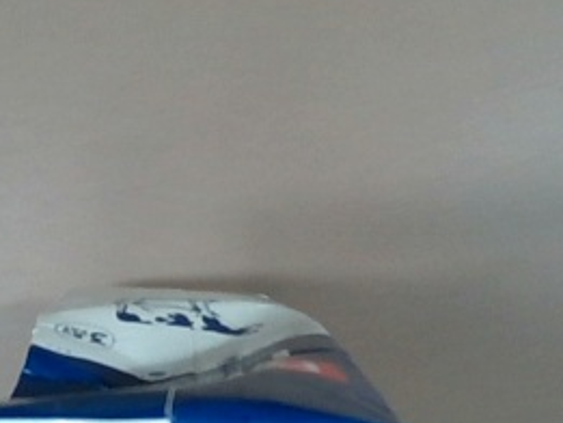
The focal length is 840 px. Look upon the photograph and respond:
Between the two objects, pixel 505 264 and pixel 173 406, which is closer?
pixel 173 406

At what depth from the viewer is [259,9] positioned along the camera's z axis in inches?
13.65

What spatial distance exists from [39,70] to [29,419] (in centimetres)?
26.5

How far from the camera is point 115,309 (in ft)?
0.678

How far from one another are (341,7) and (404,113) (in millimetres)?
50

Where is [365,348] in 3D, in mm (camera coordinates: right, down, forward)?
(34, 57, 347)

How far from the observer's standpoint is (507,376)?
1.158ft

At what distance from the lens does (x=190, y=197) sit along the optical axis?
341mm

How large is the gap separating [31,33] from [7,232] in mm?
81

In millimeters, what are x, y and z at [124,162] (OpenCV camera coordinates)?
(-64, -19, 339)

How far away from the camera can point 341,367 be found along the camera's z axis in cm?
18.0

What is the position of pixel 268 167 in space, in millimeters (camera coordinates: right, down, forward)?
(-6, -18, 345)

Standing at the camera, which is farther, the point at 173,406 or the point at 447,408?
the point at 447,408

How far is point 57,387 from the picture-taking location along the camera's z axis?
157mm

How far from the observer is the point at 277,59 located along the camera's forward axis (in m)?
0.347

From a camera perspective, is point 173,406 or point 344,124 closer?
point 173,406

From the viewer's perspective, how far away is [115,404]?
100mm

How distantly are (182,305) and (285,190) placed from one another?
4.88 inches

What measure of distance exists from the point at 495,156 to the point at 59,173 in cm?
17.9

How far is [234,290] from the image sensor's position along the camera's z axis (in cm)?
34.2
